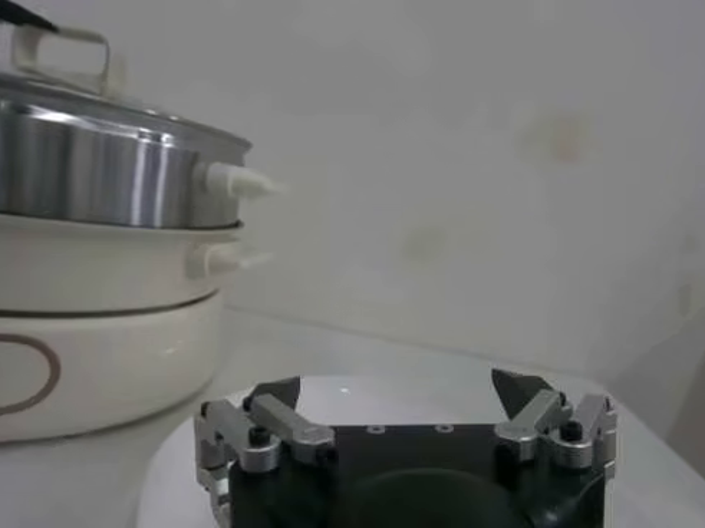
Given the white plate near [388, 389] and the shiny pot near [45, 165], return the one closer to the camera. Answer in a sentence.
In the depth comparison of the white plate near [388, 389] and the shiny pot near [45, 165], the closer one is the shiny pot.
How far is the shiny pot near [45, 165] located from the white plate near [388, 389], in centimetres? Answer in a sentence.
A string stretched from the shiny pot near [45, 165] to the white plate near [388, 389] would measure 31.3 cm.
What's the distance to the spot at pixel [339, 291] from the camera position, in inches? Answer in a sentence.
The spot at pixel [339, 291] appears at a camera distance of 26.6 in.
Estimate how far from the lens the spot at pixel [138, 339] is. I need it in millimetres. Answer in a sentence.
From the lens, the spot at pixel [138, 339] is about 330 mm away.
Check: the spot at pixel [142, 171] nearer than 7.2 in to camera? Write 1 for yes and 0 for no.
0
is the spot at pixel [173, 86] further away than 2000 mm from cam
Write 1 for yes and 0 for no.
0
